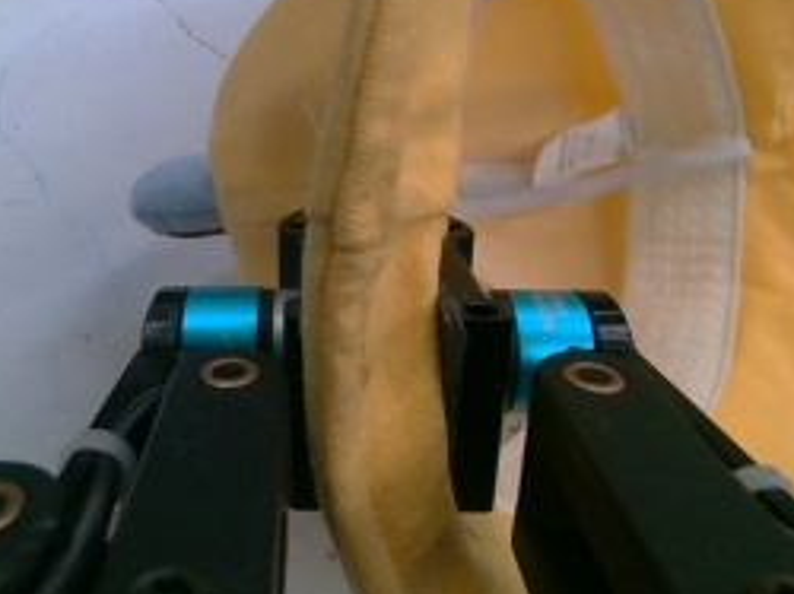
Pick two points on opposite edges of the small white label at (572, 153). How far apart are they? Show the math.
True size ~ 3.1 cm
Edge pixels: (533, 170), (630, 130)
Size in pixels = sqrt((630 - 533)**2 + (170 - 130)**2) = 105 px
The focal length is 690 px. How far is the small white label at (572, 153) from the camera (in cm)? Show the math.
Depth = focal length * true size / size in pixels = 690 * 3.1 / 105 = 20.4 cm
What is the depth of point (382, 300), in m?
0.09
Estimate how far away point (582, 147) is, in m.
0.21
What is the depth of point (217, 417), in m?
0.07
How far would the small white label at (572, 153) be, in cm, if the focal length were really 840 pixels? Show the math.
Depth = focal length * true size / size in pixels = 840 * 3.1 / 105 = 24.8 cm
